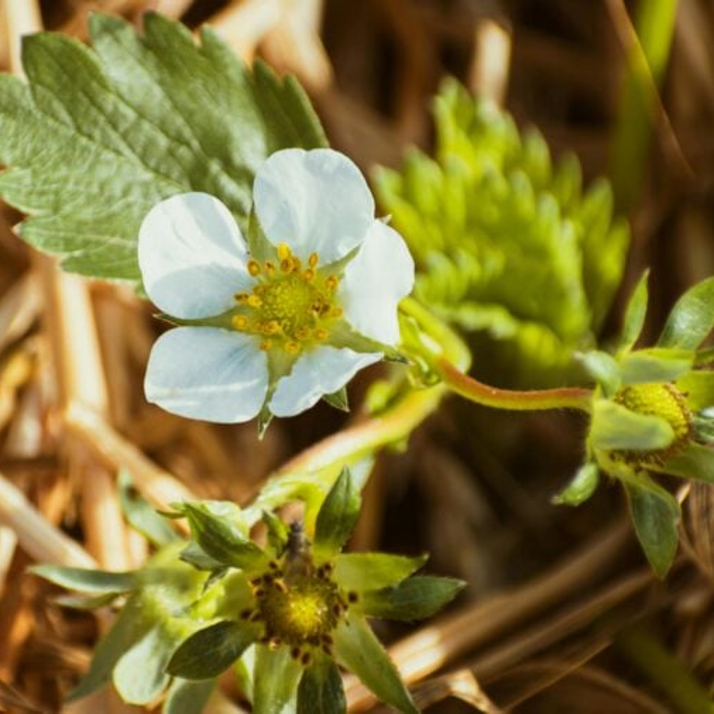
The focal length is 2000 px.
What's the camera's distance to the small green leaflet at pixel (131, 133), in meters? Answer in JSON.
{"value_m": 0.19}

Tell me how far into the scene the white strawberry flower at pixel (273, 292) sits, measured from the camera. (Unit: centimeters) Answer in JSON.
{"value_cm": 17}

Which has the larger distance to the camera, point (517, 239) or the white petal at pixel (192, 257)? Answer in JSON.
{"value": "point (517, 239)"}

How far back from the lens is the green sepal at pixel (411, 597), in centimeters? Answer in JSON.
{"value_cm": 16}

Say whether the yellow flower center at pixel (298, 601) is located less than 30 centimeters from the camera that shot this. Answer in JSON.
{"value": true}

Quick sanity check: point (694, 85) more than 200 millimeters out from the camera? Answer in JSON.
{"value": true}

